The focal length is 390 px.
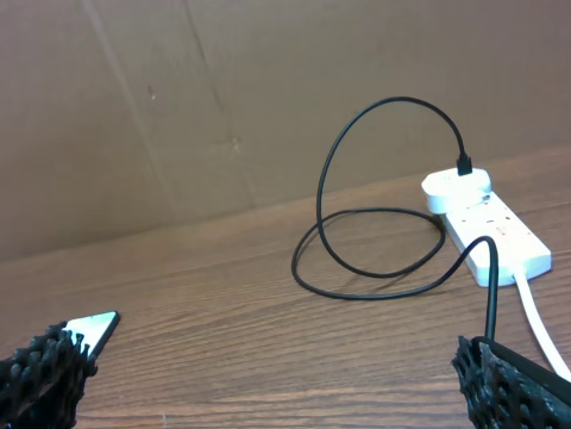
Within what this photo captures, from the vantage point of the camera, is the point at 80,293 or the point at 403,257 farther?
the point at 80,293

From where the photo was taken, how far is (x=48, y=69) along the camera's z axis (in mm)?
600

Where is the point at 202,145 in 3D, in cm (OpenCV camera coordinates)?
(-13.4, -11.1, 62.6)

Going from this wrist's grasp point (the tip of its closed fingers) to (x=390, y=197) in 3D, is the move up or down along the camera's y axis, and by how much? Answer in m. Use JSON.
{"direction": "up", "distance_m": 0.060}

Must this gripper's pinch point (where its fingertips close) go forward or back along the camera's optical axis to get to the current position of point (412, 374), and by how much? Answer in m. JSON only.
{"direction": "forward", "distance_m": 0.202}

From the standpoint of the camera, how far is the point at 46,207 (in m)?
0.727

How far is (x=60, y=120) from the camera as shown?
0.639 metres

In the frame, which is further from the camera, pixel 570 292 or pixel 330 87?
pixel 330 87

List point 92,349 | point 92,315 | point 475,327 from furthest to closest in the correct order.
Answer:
point 92,315 → point 92,349 → point 475,327

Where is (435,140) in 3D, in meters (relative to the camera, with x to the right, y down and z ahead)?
(0.227, -0.112, 0.586)

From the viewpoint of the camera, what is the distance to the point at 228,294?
45.4 cm

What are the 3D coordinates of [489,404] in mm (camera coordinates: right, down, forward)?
(45, 42, 85)

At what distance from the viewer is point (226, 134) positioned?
0.613 metres

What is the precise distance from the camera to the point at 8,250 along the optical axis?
2.600 ft

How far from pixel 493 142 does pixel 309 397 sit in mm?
473

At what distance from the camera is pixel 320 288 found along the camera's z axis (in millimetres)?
420

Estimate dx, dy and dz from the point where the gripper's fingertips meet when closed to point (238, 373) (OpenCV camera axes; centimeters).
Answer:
(-4.0, 10.7, 24.8)

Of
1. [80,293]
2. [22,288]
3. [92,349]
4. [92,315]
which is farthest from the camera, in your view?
[22,288]

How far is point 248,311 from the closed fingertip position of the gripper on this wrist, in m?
0.332

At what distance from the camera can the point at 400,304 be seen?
36.6cm

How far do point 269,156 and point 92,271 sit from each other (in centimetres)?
34.2

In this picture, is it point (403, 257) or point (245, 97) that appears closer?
point (403, 257)

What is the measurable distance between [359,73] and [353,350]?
0.389 metres

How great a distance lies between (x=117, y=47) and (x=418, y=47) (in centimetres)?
43.7

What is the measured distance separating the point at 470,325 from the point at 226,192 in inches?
17.42

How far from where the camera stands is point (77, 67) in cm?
59.1

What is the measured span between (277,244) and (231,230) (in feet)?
0.372
